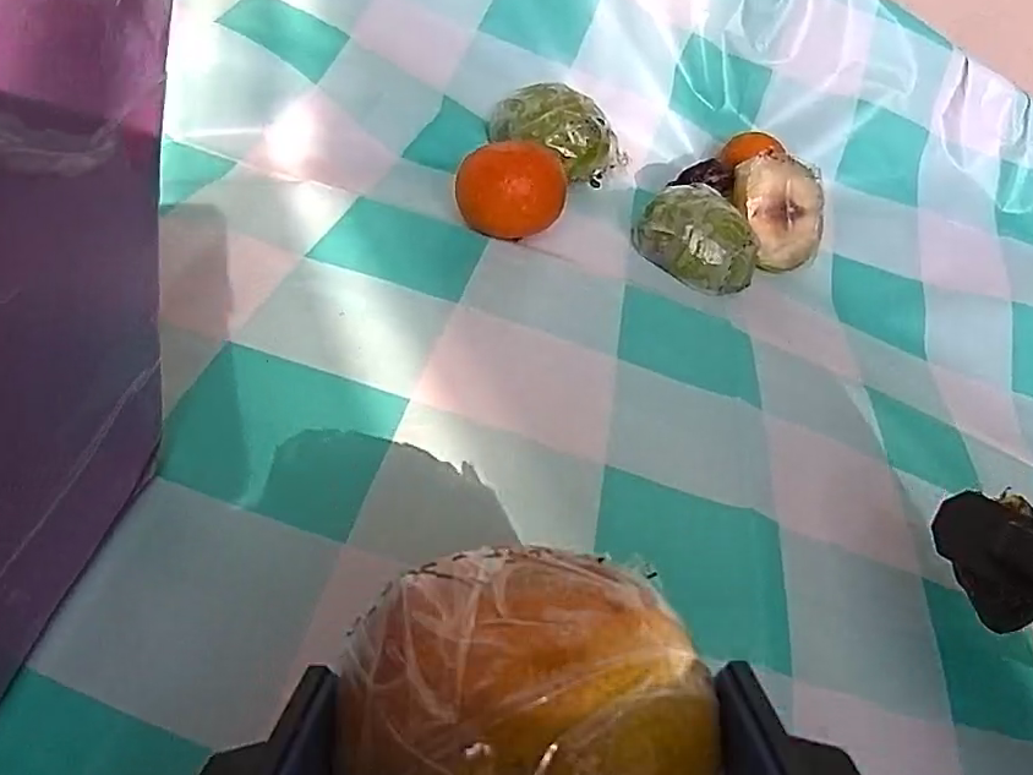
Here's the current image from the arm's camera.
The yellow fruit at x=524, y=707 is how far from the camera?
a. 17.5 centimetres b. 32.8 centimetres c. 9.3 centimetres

c.

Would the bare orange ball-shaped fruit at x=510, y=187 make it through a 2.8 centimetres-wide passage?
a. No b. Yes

a.

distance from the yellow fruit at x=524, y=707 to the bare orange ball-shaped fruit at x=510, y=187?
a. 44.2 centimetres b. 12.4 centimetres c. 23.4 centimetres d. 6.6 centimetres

c.

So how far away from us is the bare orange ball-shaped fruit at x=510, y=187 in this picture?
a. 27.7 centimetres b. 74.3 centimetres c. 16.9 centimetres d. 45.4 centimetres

a.

